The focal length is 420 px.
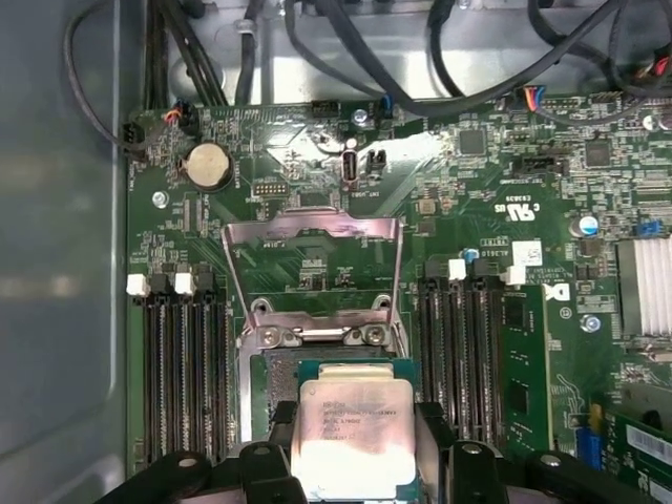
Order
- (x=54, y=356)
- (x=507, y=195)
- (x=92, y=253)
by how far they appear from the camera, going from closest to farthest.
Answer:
(x=54, y=356), (x=92, y=253), (x=507, y=195)

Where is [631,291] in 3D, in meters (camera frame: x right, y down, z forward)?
(0.130, 0.015, 0.180)

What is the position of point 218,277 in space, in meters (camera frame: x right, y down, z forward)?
(-0.052, 0.010, 0.191)

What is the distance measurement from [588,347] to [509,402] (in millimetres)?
47

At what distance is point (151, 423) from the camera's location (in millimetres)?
185

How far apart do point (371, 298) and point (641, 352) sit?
0.123 m

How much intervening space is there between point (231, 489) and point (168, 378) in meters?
0.101

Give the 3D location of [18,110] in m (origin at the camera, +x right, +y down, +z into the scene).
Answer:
(-0.100, -0.046, 0.130)

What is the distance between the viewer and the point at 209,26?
8.56 inches

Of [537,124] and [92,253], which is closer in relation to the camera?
[92,253]

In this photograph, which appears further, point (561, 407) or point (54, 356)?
point (561, 407)

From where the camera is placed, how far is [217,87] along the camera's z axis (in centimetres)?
20.9

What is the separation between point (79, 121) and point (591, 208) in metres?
0.224

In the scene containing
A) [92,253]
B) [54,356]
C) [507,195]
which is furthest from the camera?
[507,195]

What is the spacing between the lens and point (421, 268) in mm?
189

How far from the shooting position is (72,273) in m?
0.158

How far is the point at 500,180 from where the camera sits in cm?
19.2

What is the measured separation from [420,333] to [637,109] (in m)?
0.147

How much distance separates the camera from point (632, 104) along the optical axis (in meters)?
0.191

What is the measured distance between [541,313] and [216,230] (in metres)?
0.141

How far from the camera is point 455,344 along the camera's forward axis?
7.24 inches

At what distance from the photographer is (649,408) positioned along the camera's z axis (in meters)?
0.149

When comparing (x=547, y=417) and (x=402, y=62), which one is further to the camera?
(x=402, y=62)
